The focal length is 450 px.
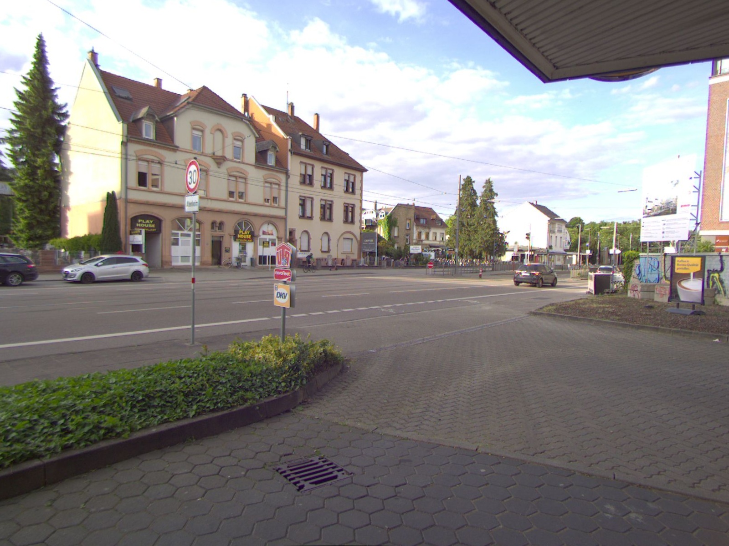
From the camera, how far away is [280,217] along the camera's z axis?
44.0 m

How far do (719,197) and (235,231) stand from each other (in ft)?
124

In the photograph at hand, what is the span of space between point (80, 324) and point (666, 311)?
1467cm

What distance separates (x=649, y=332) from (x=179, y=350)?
948cm

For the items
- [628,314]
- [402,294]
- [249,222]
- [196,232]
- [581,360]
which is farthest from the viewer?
[249,222]

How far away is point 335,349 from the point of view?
814 centimetres

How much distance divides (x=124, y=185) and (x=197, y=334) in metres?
27.7

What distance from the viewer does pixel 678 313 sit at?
11.7 metres

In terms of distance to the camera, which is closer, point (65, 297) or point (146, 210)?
point (65, 297)

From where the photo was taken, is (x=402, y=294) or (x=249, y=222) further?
(x=249, y=222)

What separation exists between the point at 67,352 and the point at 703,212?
133ft

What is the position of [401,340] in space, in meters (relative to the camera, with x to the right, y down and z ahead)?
(0.76, 1.34, 9.34)

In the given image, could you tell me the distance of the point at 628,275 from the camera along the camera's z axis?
22760 millimetres

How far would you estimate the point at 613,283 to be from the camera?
955 inches

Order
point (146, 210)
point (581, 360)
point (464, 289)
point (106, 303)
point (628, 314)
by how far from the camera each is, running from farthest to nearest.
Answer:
point (146, 210)
point (464, 289)
point (106, 303)
point (628, 314)
point (581, 360)

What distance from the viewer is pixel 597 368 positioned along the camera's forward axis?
267 inches

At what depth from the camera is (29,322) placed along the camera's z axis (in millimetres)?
9738

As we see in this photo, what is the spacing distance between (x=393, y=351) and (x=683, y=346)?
17.2 ft

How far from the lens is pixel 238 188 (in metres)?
40.1

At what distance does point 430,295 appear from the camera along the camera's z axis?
1963cm

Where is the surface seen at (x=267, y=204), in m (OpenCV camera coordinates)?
(-9.33, -6.27, 42.54)

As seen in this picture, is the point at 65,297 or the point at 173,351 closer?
the point at 173,351

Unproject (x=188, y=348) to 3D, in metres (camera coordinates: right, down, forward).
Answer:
(-3.07, 1.27, 7.65)
